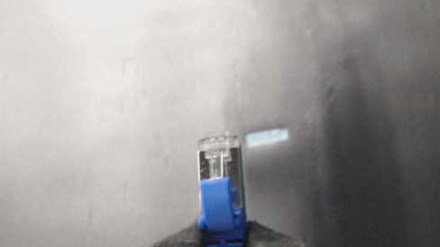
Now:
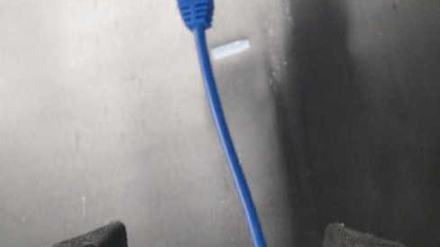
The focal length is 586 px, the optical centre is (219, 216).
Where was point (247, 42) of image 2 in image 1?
[285, 132]
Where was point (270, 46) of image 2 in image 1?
[310, 138]
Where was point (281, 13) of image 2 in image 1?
[324, 105]
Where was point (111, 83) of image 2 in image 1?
[134, 156]
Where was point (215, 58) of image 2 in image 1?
[251, 145]
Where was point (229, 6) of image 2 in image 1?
[268, 89]
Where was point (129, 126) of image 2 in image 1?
[150, 206]
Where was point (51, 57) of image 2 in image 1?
[70, 118]
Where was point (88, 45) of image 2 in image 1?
[112, 110]
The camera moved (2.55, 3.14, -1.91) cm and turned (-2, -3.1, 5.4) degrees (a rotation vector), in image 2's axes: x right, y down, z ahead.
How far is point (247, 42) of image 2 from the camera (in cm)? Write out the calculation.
Same point in image 1: (285, 132)
Lens distortion: small
Without the rotation = (285, 132) rotated by (2, 3.1, -5.4) degrees = (308, 103)
Parallax in x = 308 − 247 = 61 px
Pixels from centre = 308 − 219 = 89 px
Depth = (focal length × move right − pixels from centre × move ahead) / parallax = (586 × 2.55 − 89 × (-1.91)) / 61 = (1494.3 − (-169.99)) / 61 = 1664.29 / 61 = 27.3 cm
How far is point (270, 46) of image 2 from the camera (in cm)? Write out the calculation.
Same point in image 1: (310, 138)
Lens distortion: small
Without the rotation = (310, 138) rotated by (2, 3.1, -5.4) degrees = (334, 106)
Parallax in x = 334 − 270 = 64 px
Pixels from centre = 334 − 219 = 115 px
Depth = (focal length × move right − pixels from centre × move ahead) / parallax = (586 × 2.55 − 115 × (-1.91)) / 64 = (1494.3 − (-219.65)) / 64 = 1713.95 / 64 = 26.8 cm
